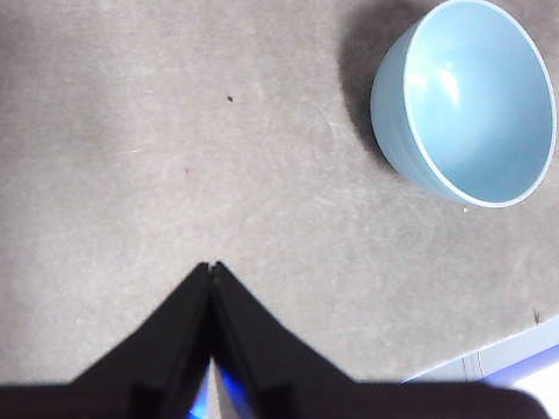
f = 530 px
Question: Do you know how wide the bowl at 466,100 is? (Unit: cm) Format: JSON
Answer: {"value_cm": 11.4}

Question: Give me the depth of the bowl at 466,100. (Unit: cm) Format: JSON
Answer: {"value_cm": 36.1}

